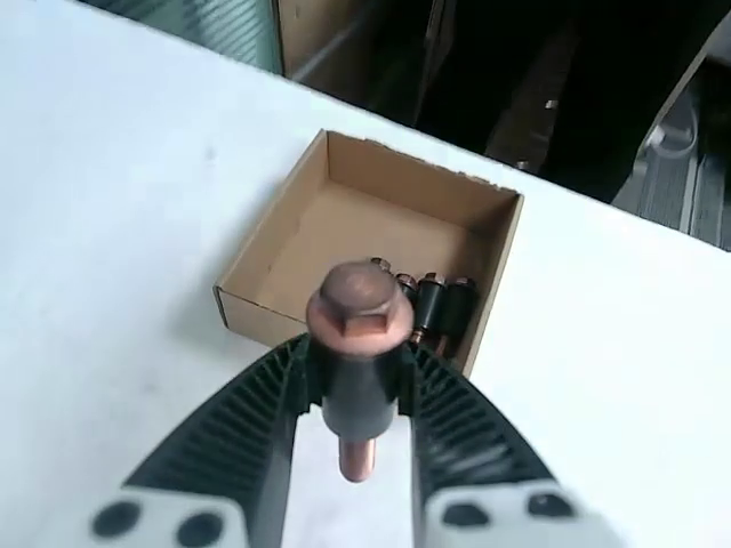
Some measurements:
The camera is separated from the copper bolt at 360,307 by 0.107 m.
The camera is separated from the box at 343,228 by 0.393 m.
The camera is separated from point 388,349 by 0.113 m.
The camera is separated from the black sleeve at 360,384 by 0.120 m.
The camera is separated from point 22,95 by 0.450 m.
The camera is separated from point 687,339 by 0.365 m.
